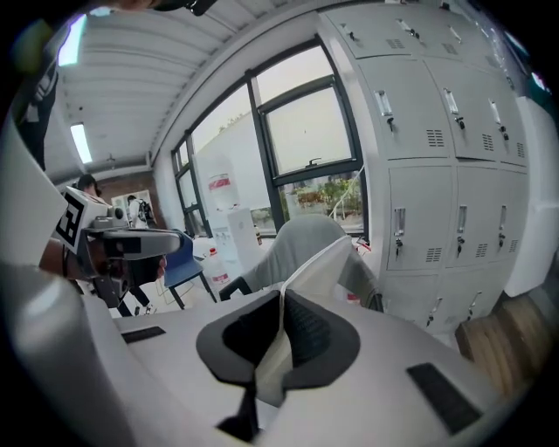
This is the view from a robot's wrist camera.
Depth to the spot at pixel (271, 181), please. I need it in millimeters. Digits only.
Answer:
1474
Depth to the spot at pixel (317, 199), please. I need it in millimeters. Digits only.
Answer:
1407
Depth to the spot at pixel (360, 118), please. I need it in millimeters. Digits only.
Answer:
566
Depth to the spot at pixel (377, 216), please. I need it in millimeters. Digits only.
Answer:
606
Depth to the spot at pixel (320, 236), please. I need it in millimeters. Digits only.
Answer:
522
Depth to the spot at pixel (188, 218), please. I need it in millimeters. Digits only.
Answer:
2904
